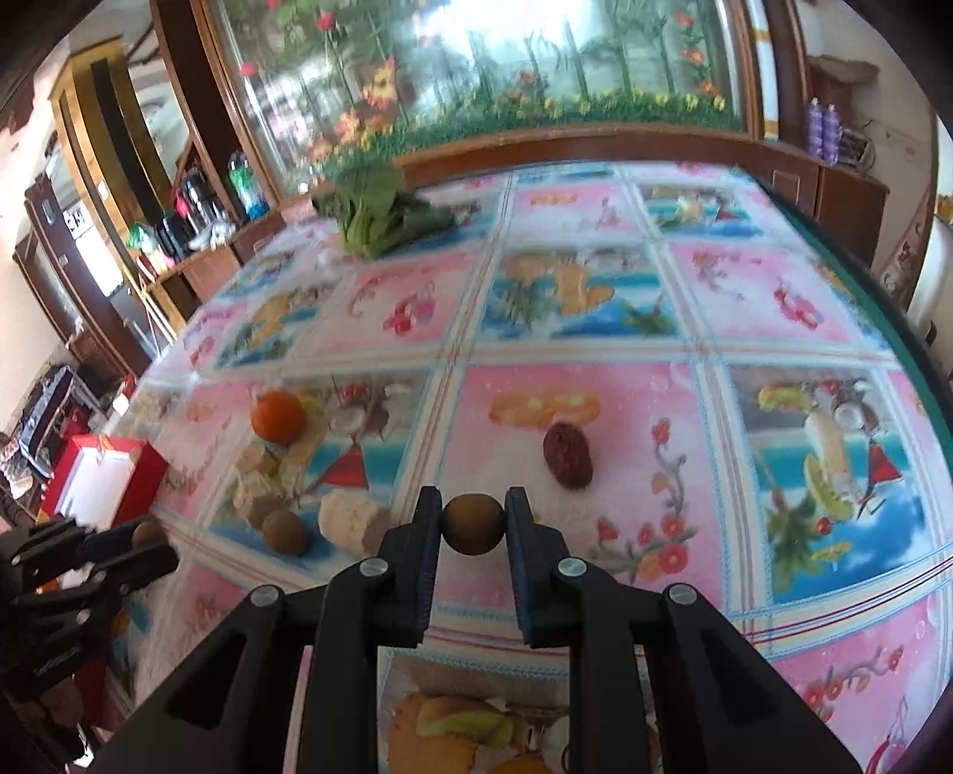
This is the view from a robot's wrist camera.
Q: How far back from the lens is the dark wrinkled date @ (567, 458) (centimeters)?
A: about 14.2 cm
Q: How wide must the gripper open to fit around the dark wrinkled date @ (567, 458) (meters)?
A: about 0.019 m
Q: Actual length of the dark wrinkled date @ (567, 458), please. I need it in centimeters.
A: about 2.8 cm
